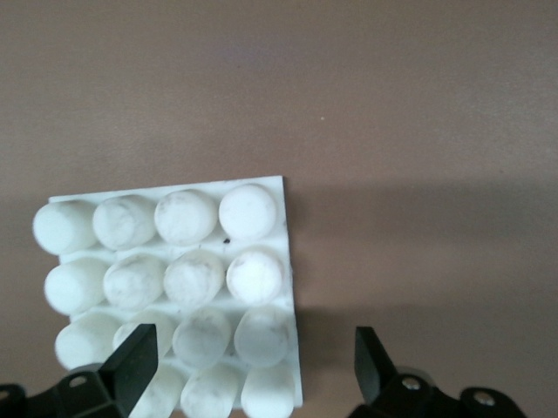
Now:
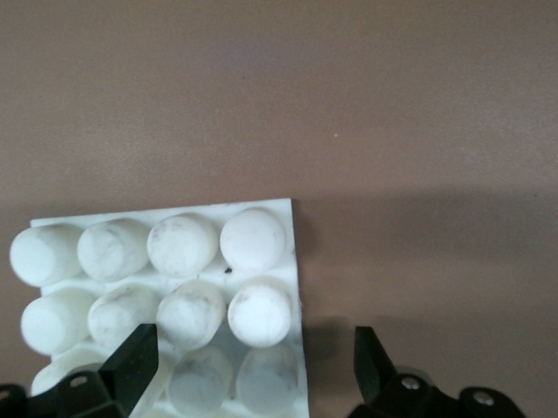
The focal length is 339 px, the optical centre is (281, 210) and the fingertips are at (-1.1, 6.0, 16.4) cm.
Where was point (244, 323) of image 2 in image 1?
[240, 285]
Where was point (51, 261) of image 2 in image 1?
[70, 233]
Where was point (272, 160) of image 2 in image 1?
[265, 141]
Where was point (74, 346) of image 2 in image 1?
[91, 308]
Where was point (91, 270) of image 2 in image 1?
[106, 240]
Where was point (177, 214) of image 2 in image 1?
[180, 190]
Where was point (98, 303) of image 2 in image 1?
[112, 268]
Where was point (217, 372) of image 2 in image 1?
[218, 329]
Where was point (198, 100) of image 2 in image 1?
[198, 87]
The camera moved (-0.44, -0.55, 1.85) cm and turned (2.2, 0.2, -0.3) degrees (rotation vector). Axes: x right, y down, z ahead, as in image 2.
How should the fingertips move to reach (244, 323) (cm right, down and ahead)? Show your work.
Same point in image 1: (240, 285)
Lens distortion: small
Without the rotation = (240, 285) rotated by (-2.2, -0.2, 0.3) degrees = (238, 299)
Parallax in y = 299 - 323 = -24 px
Pixels from centre = 299 - 210 = 89 px
Depth = (focal length * move down - pixels from centre * move ahead) / parallax = (339 * (-0.55) - 89 * 1.85) / (-24) = (-186.45 - 164.65) / (-24) = -351.1 / (-24) = 14.6 cm
Right of the camera = (x - centre x) * depth / focal length = (244 - 281) * 14.6 / 339 = -1.6 cm
Down from the camera = (y - centre y) * depth / focal length = (323 - 210) * 14.6 / 339 = 4.9 cm
From the fingertips = (right, down, depth) - fingertips = (-1.6, 4.9, 14.6) - (-1.1, 6.0, 16.4) = (-0.5, -1.1, -1.8) cm
Would closing now pinch that exact spot? maybe
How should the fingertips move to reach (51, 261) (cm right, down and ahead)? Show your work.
Same point in image 1: (70, 233)
Lens distortion: small
Without the rotation = (70, 233) rotated by (-2.2, -0.2, 0.3) degrees = (68, 245)
Parallax in x = 68 - 51 = 17 px
Pixels from centre = 68 - 281 = -213 px
Depth = (focal length * move right - pixels from centre * move ahead) / parallax = (339 * (-0.44) - (-213) * 1.85) / 17 = (-149.16 - (-394.05)) / 17 = 244.89 / 17 = 14.4 cm
Right of the camera = (x - centre x) * depth / focal length = (51 - 281) * 14.4 / 339 = -9.8 cm
Down from the camera = (y - centre y) * depth / focal length = (261 - 210) * 14.4 / 339 = 2.2 cm
From the fingertips = (right, down, depth) - fingertips = (-9.8, 2.2, 14.4) - (-1.1, 6.0, 16.4) = (-8.7, -3.8, -2.0) cm
Would closing now pinch that exact spot? no
